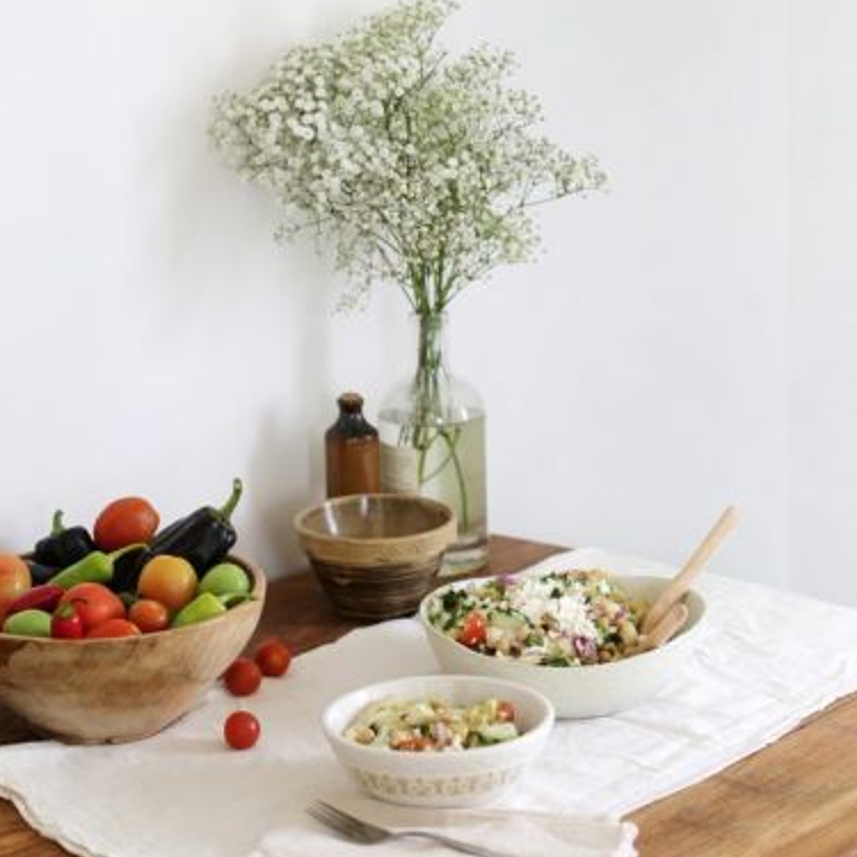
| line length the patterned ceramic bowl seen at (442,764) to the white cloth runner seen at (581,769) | 17 cm. |
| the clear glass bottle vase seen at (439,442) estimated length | 25 cm. |
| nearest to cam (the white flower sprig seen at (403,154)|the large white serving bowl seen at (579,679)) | The large white serving bowl. |
